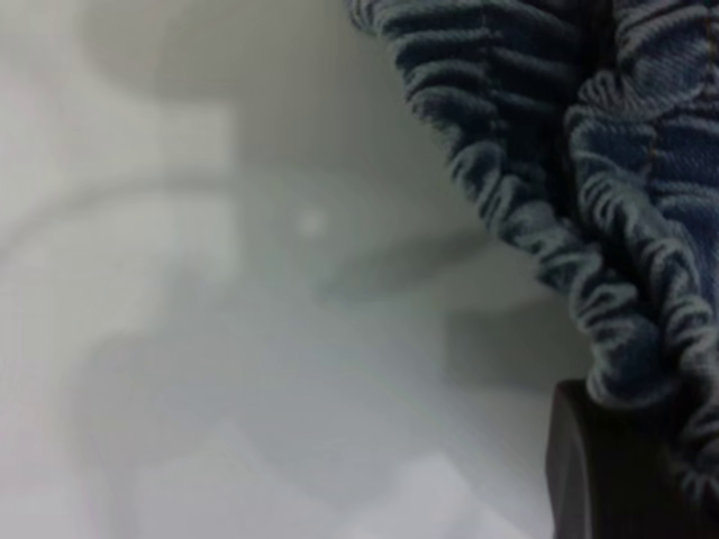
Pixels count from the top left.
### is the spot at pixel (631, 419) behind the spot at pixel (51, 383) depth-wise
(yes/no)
no

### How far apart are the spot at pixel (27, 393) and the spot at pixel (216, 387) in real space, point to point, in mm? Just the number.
66

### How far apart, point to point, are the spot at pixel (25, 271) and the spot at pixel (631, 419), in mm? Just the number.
211

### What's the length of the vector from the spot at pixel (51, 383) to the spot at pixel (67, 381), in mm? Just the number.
6

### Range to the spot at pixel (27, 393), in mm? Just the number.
249

